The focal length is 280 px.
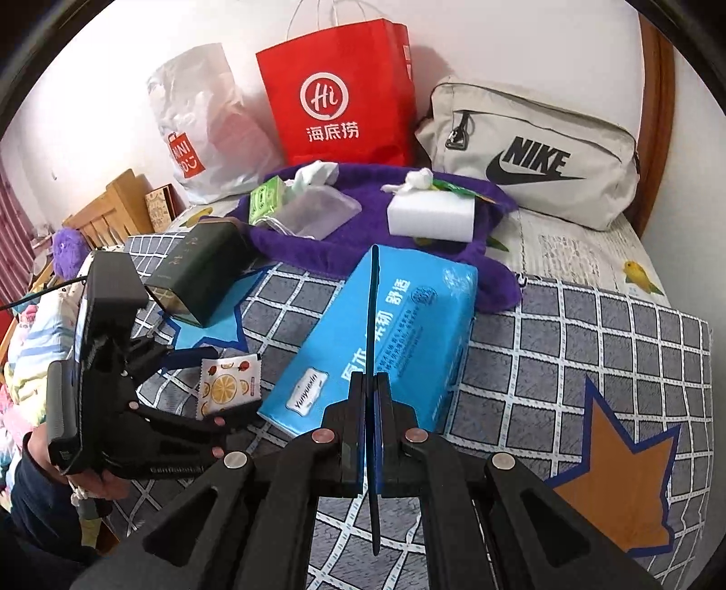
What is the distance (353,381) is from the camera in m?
0.11

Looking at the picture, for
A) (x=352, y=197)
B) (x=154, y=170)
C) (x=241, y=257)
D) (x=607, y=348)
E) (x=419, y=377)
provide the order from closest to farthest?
1. (x=419, y=377)
2. (x=607, y=348)
3. (x=241, y=257)
4. (x=352, y=197)
5. (x=154, y=170)

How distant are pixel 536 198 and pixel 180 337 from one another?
0.48 metres

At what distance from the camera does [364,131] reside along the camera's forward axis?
37.0 cm

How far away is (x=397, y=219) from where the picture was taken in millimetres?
253

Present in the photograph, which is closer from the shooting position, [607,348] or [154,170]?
[607,348]

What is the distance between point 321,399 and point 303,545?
98 mm

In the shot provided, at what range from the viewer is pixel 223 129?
363 mm

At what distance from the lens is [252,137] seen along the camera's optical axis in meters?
0.41

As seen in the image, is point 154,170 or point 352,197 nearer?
point 352,197

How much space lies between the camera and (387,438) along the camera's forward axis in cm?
7.8

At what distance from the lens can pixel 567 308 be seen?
207 millimetres

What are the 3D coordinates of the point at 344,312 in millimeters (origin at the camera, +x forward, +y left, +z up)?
(179, 16, -2)

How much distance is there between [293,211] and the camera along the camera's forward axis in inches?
13.06

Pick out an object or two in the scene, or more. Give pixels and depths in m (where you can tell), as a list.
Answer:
- beige Nike bag (531, 154): 0.280 m
- red bag (340, 95): 0.331 m
- white plastic bag (200, 132): 0.341 m
- blue tissue pack (381, 336)

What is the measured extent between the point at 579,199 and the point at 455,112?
0.21 metres

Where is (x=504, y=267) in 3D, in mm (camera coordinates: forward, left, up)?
(232, -124, 38)
